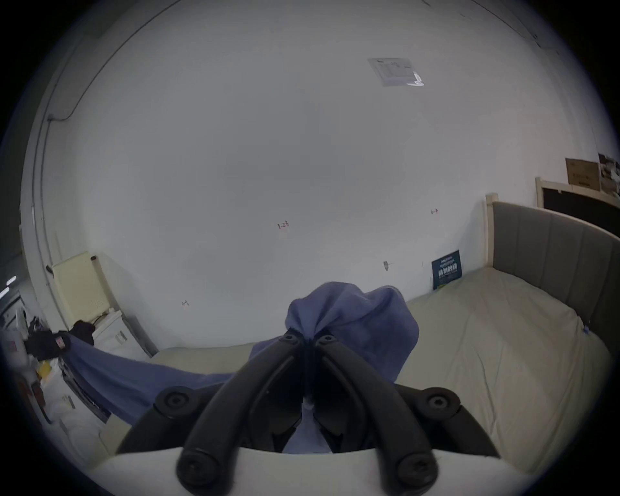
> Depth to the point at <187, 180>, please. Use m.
Roughly 0.616 m from the viewpoint.
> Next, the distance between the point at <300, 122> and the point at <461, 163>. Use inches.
approx 27.7 in
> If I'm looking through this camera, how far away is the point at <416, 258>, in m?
Roughly 0.689 m.
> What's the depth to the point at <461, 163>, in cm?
56.8 cm from the camera.
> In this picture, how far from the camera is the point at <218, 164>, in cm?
It's roughly 60.2 cm from the lens.
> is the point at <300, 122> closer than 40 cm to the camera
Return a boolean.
false
